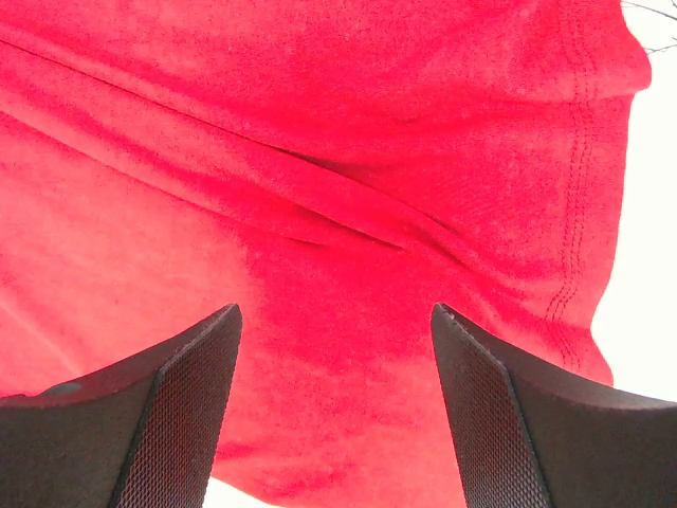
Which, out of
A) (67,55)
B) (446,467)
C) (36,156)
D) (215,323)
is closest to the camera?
(215,323)

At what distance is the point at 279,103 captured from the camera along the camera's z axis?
0.19m

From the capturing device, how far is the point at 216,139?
0.633 feet

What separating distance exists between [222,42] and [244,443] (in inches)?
8.70

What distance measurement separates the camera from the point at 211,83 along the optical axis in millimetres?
195

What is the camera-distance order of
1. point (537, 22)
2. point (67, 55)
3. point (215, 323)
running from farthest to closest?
point (67, 55), point (537, 22), point (215, 323)

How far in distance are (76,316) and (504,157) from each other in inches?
9.98

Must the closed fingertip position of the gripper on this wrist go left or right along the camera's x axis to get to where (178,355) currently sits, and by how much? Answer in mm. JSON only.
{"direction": "left", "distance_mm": 36}

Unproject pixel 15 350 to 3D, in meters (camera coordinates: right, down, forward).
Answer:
(-0.210, 0.060, 0.266)

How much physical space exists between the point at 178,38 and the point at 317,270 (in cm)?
12.7

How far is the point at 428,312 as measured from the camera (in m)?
0.21

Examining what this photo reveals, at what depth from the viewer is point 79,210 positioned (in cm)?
22.1

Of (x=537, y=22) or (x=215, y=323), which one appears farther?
(x=537, y=22)

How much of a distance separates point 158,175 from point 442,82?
0.463ft

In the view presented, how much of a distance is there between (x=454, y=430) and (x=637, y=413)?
0.269 ft

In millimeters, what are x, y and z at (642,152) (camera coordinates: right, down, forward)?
(134, -47, 181)

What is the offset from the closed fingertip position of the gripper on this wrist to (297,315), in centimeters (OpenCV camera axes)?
(-2.0, 1.1, 7.1)

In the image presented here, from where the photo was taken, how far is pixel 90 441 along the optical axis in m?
0.06

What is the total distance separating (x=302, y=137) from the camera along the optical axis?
0.612ft

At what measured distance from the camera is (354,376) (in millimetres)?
228

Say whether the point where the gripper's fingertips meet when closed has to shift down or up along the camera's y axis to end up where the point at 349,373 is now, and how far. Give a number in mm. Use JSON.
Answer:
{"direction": "down", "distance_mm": 43}

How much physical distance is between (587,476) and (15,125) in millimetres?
274

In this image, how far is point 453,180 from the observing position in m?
0.19

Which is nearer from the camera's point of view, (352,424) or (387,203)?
(387,203)

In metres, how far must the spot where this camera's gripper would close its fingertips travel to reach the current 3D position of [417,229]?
0.07

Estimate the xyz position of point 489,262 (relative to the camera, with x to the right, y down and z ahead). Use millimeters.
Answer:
(71, 2, 196)

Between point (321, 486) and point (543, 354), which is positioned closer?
point (543, 354)
